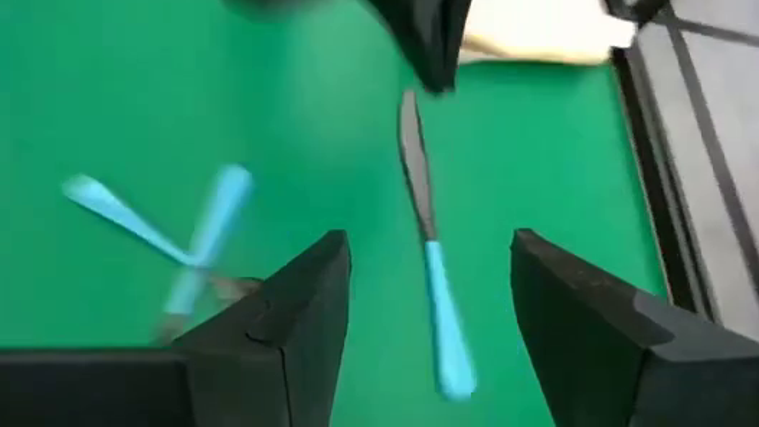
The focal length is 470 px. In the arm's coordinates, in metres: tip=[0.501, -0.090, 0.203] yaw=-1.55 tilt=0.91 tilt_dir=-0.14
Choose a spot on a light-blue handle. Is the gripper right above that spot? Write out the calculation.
Light-blue handle: at (457, 383)
Going straight down, the gripper lands at: (329, 368)
Error right in the picture: about 0.082 m
Error up in the picture: about -0.007 m
Picture right, in the arm's axes = (cos(yaw), sin(yaw)) = (cos(-1.55), sin(-1.55)) = (0.021, -1.000)
Picture up, in the arm's axes = (-sin(yaw), cos(yaw)) = (1.000, 0.021)
Move = error right * picture right + error up * picture up = 0.082 * (0.021, -1.000) + (-0.007) * (1.000, 0.021) = (-0.005, -0.082) m
Target = tip + move = (0.501, -0.090) + (-0.005, -0.082) = (0.496, -0.172) m
Distance to move = sqrt((-0.005)^2 + (-0.082)^2) = 0.082 m
Lined up (within 0.02 m)? 0.082 >= 0.02, so no
